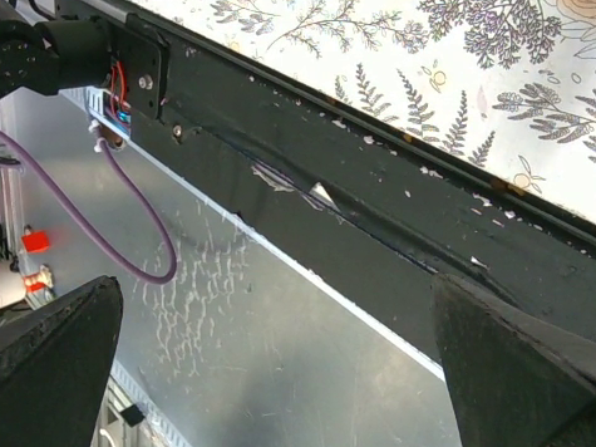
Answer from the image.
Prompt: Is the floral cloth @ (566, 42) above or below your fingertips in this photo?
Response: above

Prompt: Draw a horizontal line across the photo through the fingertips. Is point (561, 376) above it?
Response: no

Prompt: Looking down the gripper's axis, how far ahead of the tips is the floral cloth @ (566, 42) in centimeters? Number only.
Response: 14.8

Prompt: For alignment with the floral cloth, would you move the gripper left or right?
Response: right

